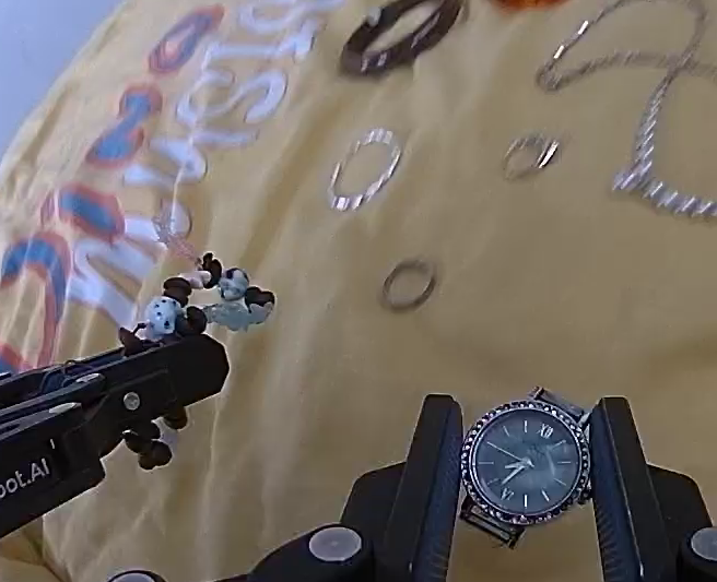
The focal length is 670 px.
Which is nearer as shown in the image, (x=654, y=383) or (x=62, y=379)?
(x=654, y=383)

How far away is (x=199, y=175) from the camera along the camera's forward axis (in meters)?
0.371

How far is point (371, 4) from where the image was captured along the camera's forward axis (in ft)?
1.269

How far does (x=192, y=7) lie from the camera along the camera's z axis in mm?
582

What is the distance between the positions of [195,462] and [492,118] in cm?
18.4

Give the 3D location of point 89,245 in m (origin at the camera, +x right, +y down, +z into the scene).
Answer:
(-0.173, -0.026, 0.405)

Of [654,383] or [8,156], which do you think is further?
[8,156]

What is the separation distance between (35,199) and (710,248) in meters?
0.566

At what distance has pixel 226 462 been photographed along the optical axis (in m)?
0.247

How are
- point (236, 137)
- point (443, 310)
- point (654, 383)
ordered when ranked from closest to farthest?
point (654, 383), point (443, 310), point (236, 137)

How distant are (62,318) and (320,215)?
0.193 metres

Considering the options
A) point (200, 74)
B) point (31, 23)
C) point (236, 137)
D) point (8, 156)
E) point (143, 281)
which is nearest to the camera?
point (143, 281)

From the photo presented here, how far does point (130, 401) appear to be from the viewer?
17.7cm

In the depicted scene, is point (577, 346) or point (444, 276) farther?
point (444, 276)

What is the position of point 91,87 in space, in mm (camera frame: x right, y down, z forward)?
(-295, -205, 661)

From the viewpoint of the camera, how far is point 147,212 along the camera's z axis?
1.259ft

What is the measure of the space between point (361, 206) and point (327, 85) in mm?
109

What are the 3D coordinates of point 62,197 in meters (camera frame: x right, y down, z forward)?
(-0.235, -0.067, 0.489)

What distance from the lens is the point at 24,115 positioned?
1420 mm

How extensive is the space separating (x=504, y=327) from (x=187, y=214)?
0.679ft

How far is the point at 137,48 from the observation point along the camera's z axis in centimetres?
63.1

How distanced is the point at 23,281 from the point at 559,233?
16.16 inches

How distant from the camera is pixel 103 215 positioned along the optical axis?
1.379ft
